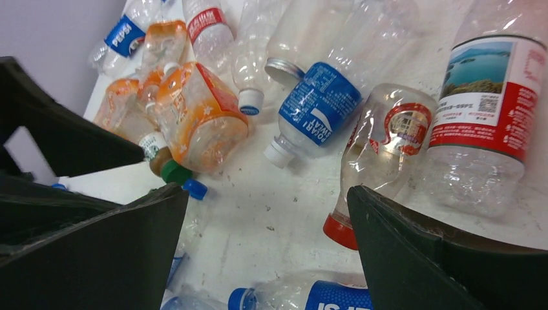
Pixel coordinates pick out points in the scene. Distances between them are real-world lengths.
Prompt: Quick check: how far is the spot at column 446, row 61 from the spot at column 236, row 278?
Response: 32.9 cm.

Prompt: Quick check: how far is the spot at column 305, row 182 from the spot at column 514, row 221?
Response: 18.5 cm.

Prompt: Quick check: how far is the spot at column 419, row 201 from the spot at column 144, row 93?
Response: 44.2 cm.

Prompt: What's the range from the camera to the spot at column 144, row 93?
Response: 47.6 cm.

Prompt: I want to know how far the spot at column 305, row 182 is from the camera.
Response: 32.1 cm.

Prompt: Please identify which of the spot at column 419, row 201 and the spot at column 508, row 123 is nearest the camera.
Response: The spot at column 508, row 123.

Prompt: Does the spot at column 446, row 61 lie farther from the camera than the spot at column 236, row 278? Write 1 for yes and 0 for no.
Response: 0

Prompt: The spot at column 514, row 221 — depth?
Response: 21.7 cm.

